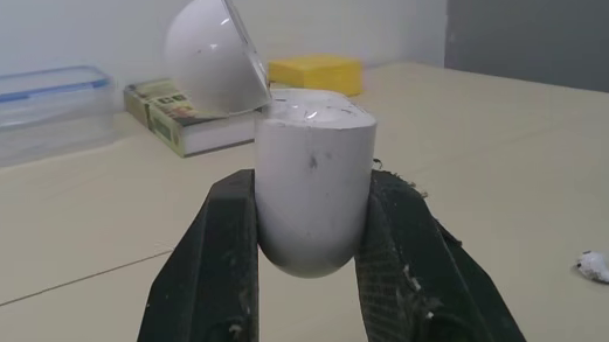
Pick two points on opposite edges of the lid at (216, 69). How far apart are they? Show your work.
True size: about 1.9 cm
Edges: (186, 6), (237, 112)
Size in pixels = sqrt((237 - 186)^2 + (112 - 6)^2) = 118 px
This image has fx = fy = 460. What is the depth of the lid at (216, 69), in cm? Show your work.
Distance from the camera = focal length * true size / size in pixels = 460 * 1.9 / 118 = 7.4 cm
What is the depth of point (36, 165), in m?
0.48
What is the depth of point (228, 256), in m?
0.07
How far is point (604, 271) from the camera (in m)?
0.24
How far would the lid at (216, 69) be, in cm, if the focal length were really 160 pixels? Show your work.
Distance from the camera = focal length * true size / size in pixels = 160 * 1.9 / 118 = 2.6 cm
